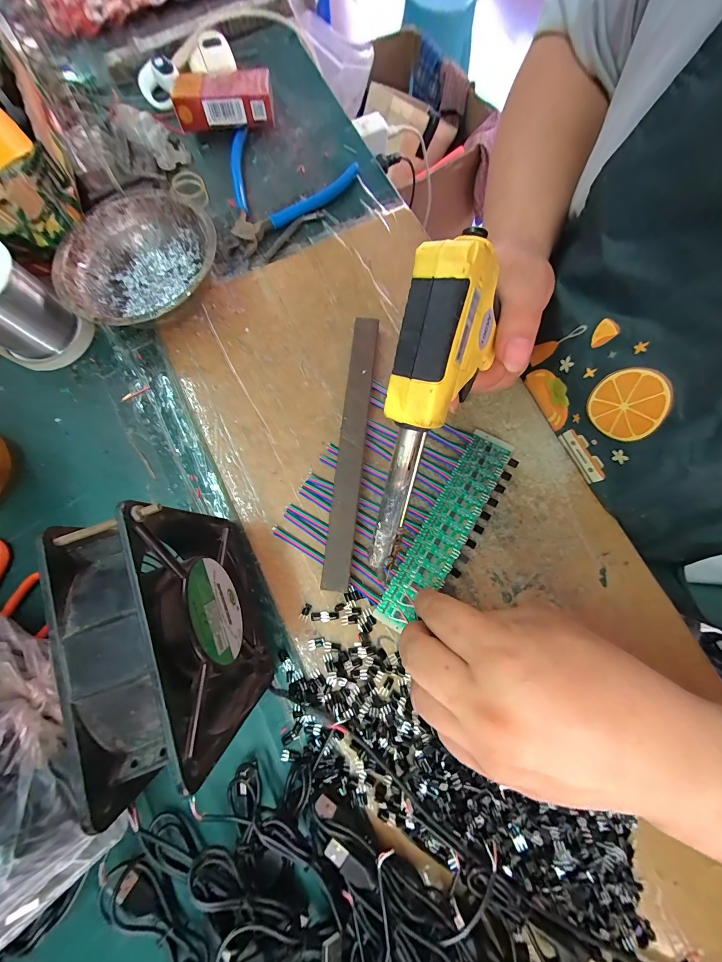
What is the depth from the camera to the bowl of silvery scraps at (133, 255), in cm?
27.4
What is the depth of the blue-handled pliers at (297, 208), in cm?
31.3
